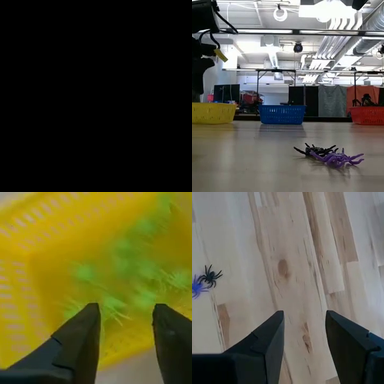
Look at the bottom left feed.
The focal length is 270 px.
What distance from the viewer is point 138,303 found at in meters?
0.192

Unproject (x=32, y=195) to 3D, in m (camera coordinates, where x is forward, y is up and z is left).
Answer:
(0.163, 0.058, 0.039)

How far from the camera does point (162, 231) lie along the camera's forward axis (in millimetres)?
195

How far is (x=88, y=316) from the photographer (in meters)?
0.090

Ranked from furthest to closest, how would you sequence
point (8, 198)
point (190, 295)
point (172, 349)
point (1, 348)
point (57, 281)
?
point (8, 198) > point (57, 281) > point (190, 295) > point (1, 348) > point (172, 349)

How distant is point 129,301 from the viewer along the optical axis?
0.638ft

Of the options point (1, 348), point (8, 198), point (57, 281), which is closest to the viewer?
point (1, 348)

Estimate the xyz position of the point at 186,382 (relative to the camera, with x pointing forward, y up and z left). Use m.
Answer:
(0.074, -0.026, -0.025)

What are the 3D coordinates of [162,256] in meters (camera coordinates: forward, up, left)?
(0.193, 0.023, -0.049)

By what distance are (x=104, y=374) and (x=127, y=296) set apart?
5.9cm

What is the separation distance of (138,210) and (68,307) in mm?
91

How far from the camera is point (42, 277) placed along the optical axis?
0.215 m

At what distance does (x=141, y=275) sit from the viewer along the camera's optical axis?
194mm

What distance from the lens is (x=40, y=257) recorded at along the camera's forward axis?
8.44 inches

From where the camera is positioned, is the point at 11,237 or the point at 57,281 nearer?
the point at 11,237

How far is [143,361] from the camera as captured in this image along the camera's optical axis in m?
0.191

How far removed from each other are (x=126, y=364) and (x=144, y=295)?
51 mm

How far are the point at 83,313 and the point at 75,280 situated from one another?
0.117 m

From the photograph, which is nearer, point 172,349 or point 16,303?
point 172,349

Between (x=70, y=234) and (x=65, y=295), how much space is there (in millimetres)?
47

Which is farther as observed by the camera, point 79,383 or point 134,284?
point 134,284

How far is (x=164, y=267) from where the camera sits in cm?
19.1

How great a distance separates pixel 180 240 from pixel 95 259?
0.213 ft
